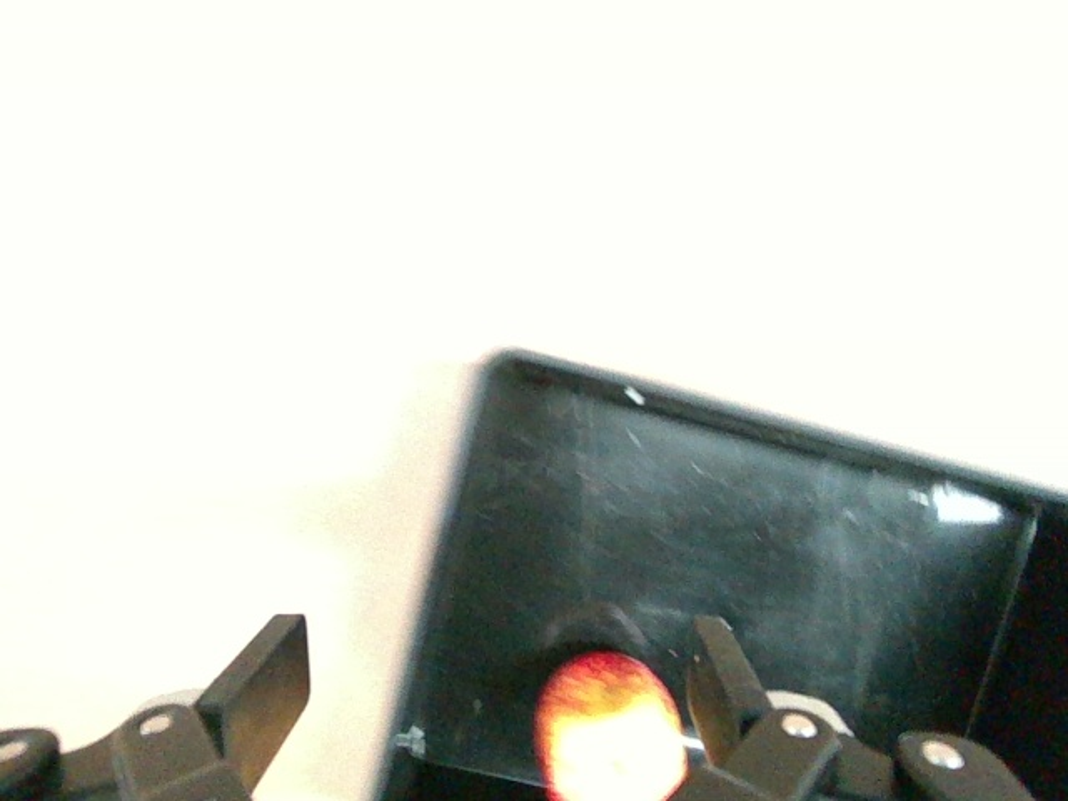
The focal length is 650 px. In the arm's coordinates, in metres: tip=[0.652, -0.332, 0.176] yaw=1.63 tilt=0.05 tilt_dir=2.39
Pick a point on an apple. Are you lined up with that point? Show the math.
Apple: at (609, 726)
Spot straight below the gripper: (509, 508)
Offset right in the picture: about 0.044 m
Offset up in the picture: about -0.090 m
Picture right, in the arm's axes = (cos(yaw), sin(yaw)) = (cos(1.63), sin(1.63)) = (-0.059, 0.998)
Picture up, in the arm's axes = (-sin(yaw), cos(yaw)) = (-0.998, -0.059)
Move = offset right * picture right + offset up * picture up = 0.044 * (-0.059, 0.998) + (-0.090) * (-0.998, -0.059) = (0.087, 0.049) m
New position = tip + move = (0.652, -0.332) + (0.087, 0.049) = (0.739, -0.283) m
Distance to move = sqrt(0.087^2 + 0.049^2) = 0.100 m
Lined up (within 0.02 m)? 0.100 >= 0.02, so no
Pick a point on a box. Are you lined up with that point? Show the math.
Box: at (751, 503)
Spot straight below the gripper: (509, 508)
Offset right in the picture: about 0.129 m
Offset up in the picture: about -0.002 m
Picture right, in the arm's axes = (cos(yaw), sin(yaw)) = (cos(1.63), sin(1.63)) = (-0.059, 0.998)
Picture up, in the arm's axes = (-sin(yaw), cos(yaw)) = (-0.998, -0.059)
Move = offset right * picture right + offset up * picture up = 0.129 * (-0.059, 0.998) + (-0.002) * (-0.998, -0.059) = (-0.006, 0.129) m
New position = tip + move = (0.652, -0.332) + (-0.006, 0.129) = (0.646, -0.203) m
Distance to move = sqrt((-0.006)^2 + 0.129^2) = 0.129 m
Lined up (within 0.02 m)? 0.129 >= 0.02, so no
